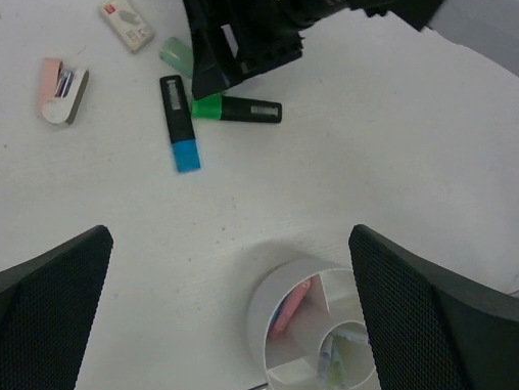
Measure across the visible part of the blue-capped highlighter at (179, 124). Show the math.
Real size: about 10.5 cm
Endpoints: (170, 76), (189, 171)
Size in the image = sqrt((189 - 170)^2 + (171 - 76)^2) = 97 px
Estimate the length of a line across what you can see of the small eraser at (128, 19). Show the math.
Real size: about 3.2 cm
Endpoints: (115, 31), (138, 12)
Size in the image = sqrt((138 - 115)^2 + (31 - 12)^2) = 30 px
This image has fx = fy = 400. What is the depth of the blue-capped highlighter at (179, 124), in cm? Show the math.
Depth = focal length * real size / size in the image = 400 * 10.5 / 97 = 43.3 cm
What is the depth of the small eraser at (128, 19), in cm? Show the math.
Depth = focal length * real size / size in the image = 400 * 3.2 / 30 = 42.7 cm
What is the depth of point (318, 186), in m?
0.484
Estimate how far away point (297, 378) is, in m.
0.430
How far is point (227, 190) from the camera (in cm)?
45.7
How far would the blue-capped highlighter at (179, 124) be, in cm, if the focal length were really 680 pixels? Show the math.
Depth = focal length * real size / size in the image = 680 * 10.5 / 97 = 73.6 cm
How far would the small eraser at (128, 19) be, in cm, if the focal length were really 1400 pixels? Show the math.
Depth = focal length * real size / size in the image = 1400 * 3.2 / 30 = 149.3 cm
